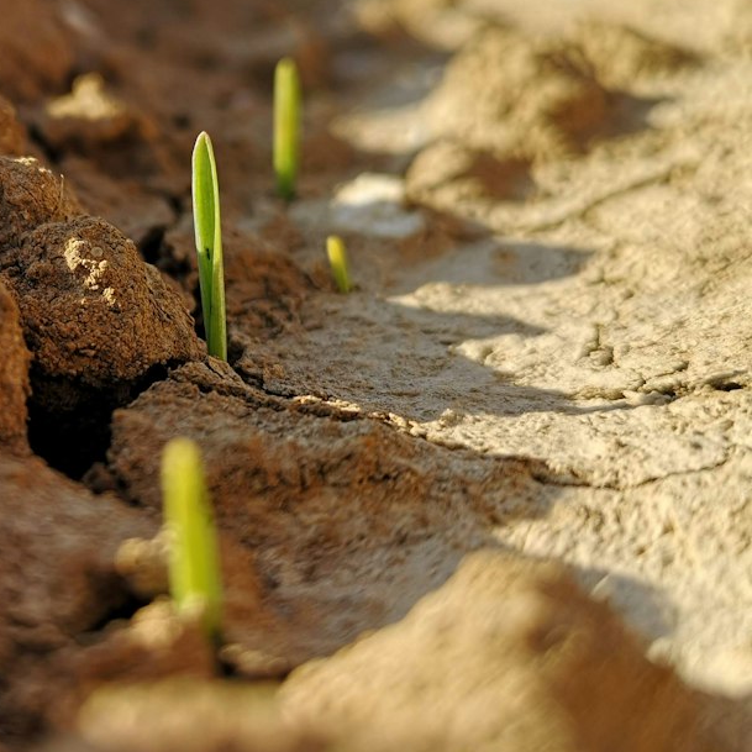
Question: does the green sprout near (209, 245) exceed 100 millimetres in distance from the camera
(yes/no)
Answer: Yes

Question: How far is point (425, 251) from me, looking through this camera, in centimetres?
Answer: Approximately 29.2 centimetres

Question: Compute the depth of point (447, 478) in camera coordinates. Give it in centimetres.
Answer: Approximately 20.9 centimetres

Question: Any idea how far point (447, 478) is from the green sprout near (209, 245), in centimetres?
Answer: Approximately 4.4 centimetres

